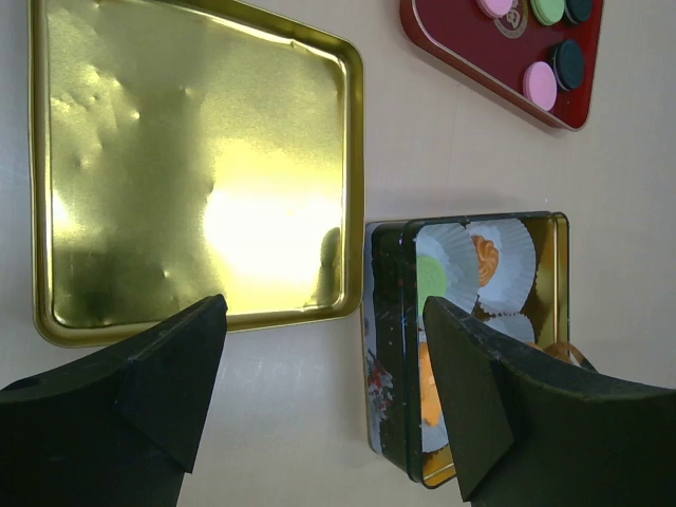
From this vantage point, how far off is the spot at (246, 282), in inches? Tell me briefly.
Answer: The distance from the camera to the spot at (246, 282) is 9.4 inches.
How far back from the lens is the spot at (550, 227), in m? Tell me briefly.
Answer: The spot at (550, 227) is at a depth of 0.329 meters.
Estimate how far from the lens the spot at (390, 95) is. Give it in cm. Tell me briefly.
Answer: The z-distance from the camera to the spot at (390, 95) is 29.0 centimeters.
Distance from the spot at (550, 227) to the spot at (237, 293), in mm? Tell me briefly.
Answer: The estimated distance from the spot at (550, 227) to the spot at (237, 293) is 250 millimeters.
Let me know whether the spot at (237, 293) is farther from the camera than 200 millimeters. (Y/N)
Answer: Y.
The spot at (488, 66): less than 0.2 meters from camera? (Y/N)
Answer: N.
